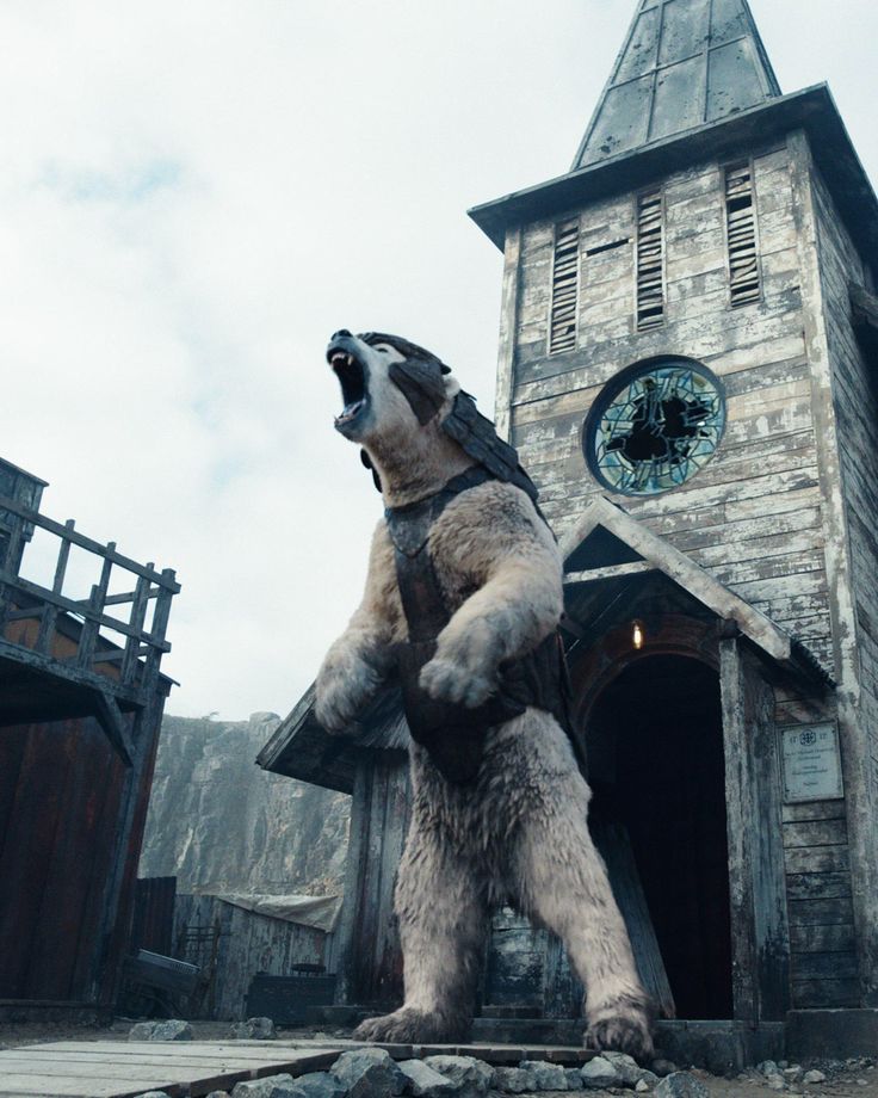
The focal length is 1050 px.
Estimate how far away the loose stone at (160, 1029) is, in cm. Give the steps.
Endpoints: (128, 1032), (192, 1030)
Physical size ≈ 37.6 cm
Size in the image = √((192 − 128)² + (1032 − 1030)²) = 64 px
Distance from the camera = focal length × physical size / size in the image = 1050 × 37.6 / 64 = 616.9 cm
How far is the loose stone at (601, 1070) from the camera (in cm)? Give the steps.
Endpoints: (580, 1074), (620, 1075)
Physical size ≈ 13.8 cm
Size in the image = √((620 − 580)² + (1075 − 1074)²) = 40 px
Distance from the camera = focal length × physical size / size in the image = 1050 × 13.8 / 40 = 362.2 cm
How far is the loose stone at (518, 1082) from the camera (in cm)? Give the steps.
Endpoints: (496, 1080), (534, 1081)
Physical size ≈ 12.8 cm
Size in the image = √((534 − 496)² + (1081 − 1080)²) = 38 px
Distance from the camera = focal length × physical size / size in the image = 1050 × 12.8 / 38 = 353.7 cm
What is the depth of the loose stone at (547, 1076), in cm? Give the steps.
Endpoints: (520, 1069), (565, 1070)
Physical size ≈ 15.0 cm
Size in the image = √((565 − 520)² + (1070 − 1069)²) = 45 px
Distance from the camera = focal length × physical size / size in the image = 1050 × 15.0 / 45 = 350.0 cm
